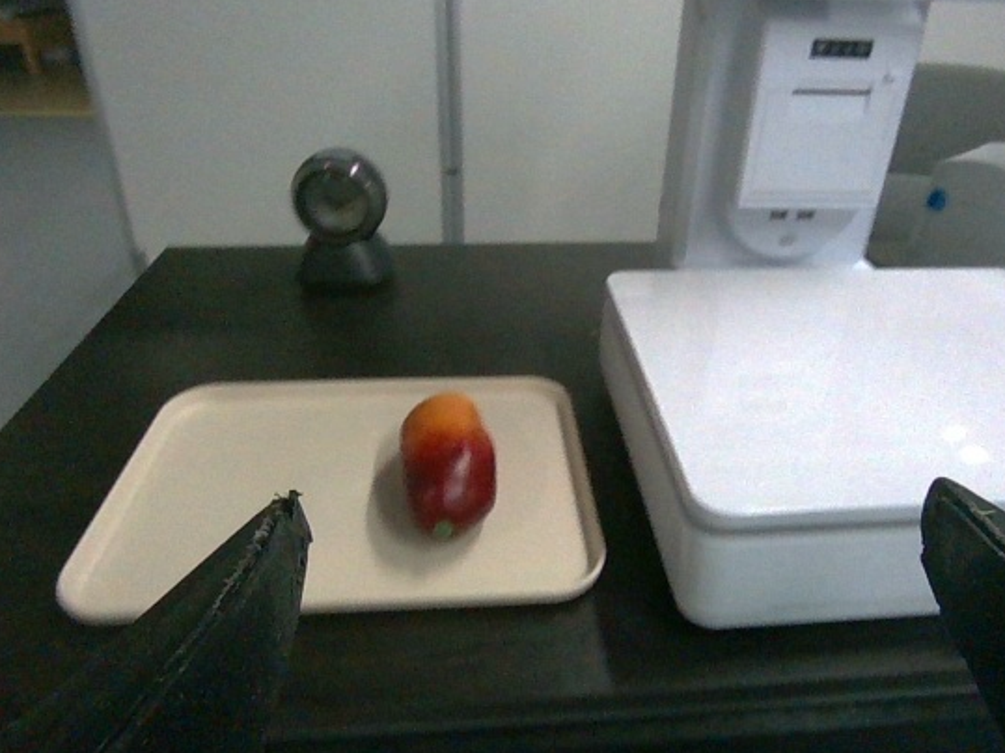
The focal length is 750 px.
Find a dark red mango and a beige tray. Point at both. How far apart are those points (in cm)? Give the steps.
Dark red mango: at (450, 461), depth ≈ 43.9 cm
Beige tray: at (247, 492), depth ≈ 49.0 cm
Difference across the image ≈ 14.3 cm
Depth difference = 49.0 - 43.9 = 5.1 cm
Distance = √(difference across the image² + depth difference²) = √(14.3² + 5.1²) = 15.2 cm
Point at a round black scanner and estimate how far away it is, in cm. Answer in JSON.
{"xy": [342, 217], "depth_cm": 73.5}
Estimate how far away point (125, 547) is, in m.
0.45
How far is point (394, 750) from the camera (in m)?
0.36
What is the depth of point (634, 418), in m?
0.48
